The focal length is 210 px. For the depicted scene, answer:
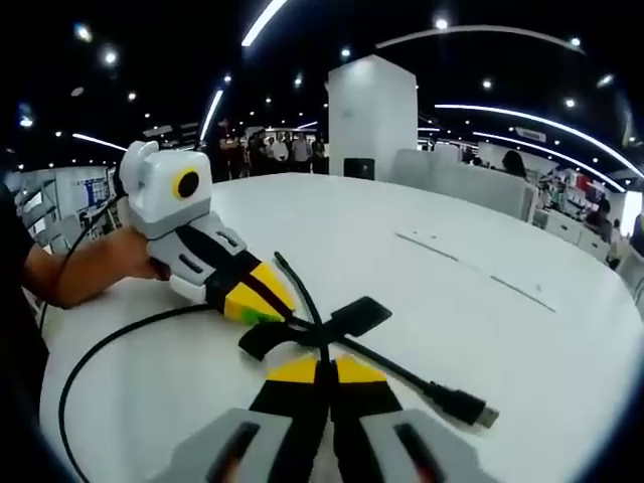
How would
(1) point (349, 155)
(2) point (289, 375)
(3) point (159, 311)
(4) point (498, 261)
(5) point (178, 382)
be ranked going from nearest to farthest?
(2) point (289, 375)
(5) point (178, 382)
(3) point (159, 311)
(4) point (498, 261)
(1) point (349, 155)

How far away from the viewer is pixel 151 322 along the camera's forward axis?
0.15m

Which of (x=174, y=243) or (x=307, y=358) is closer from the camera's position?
(x=307, y=358)

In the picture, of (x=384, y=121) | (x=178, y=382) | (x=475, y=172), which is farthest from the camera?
(x=384, y=121)

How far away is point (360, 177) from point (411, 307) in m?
2.56

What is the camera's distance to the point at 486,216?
0.52m

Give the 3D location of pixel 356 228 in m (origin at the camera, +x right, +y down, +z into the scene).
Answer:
(0.058, -0.046, 0.375)

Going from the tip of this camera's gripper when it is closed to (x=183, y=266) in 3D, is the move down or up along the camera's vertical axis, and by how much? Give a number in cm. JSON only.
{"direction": "up", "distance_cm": 4.6}

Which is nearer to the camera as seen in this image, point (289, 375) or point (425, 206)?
point (289, 375)

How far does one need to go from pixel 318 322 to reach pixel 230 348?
7.3 cm

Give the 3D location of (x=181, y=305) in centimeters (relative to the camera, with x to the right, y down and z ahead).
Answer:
(-14.7, 5.3, 17.8)

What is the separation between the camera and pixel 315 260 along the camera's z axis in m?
0.27

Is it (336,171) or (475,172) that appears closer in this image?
(475,172)

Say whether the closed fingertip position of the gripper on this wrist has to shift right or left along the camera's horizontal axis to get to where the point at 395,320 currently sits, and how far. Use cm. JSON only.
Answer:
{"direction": "right", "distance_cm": 5.0}

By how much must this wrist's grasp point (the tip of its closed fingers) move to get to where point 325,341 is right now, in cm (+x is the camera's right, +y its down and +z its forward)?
(-1.0, 0.9, 1.8)

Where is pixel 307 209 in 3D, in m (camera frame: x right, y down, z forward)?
(-0.042, -0.109, 0.508)

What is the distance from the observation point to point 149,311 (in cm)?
16.1

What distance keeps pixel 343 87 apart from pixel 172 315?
346.6cm

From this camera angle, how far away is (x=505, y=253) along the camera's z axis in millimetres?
280

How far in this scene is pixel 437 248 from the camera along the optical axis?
0.29m

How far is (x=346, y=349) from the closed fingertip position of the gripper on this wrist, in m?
0.02

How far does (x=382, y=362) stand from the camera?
125mm

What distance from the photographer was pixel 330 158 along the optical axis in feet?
10.52

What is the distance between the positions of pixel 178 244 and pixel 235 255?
0.05m

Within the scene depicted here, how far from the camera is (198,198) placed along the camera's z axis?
0.500 ft

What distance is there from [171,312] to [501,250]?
0.51m

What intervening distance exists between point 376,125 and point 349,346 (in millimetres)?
2857
